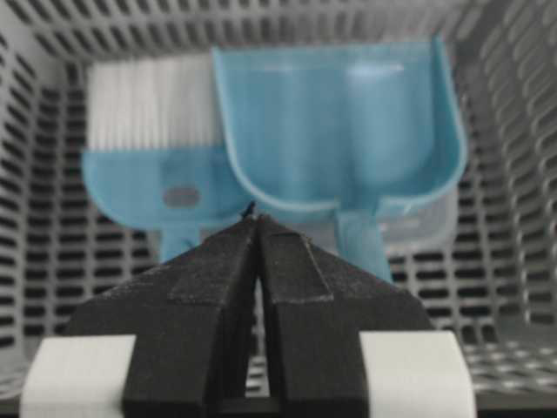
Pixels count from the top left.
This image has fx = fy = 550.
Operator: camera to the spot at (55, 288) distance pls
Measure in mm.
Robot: Approximately 416 mm
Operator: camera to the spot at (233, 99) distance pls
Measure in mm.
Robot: Approximately 386 mm
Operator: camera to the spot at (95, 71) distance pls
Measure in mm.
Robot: Approximately 405 mm
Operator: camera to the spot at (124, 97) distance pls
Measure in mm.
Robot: Approximately 395 mm
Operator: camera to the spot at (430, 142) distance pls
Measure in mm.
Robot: Approximately 380 mm
